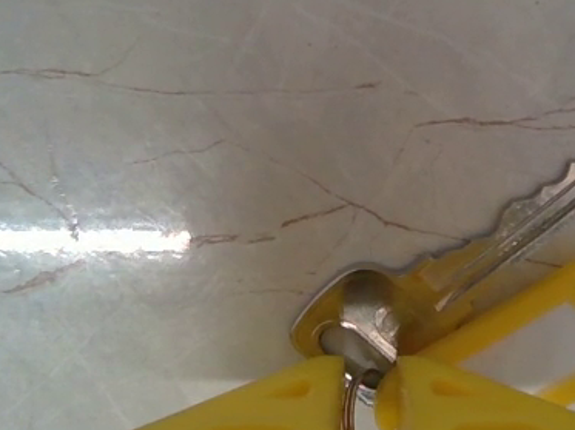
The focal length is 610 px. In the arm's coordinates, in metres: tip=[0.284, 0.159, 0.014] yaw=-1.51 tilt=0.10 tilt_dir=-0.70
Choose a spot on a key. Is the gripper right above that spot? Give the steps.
Key: pixel (531, 219)
Where the gripper would land: (369, 377)
Error right in the image ≈ 0.024 m
Error up in the image ≈ 0.027 m
Image right, in the arm's axes = (cos(yaw), sin(yaw)) = (cos(-1.51), sin(-1.51)) = (0.061, -0.998)
Image up, in the arm's axes = (-sin(yaw), cos(yaw)) = (0.998, 0.061)
Move = error right × image right + error up × image up = 0.024 × (0.061, -0.998) + 0.027 × (0.998, 0.061) = (0.028, -0.022) m
Target = tip + move = (0.284, 0.159) + (0.028, -0.022) = (0.312, 0.137) m
Distance to move = √(0.028² + (-0.022)²) = 0.036 m
Lined up (within 0.02 m)? 0.036 ≥ 0.02, so no
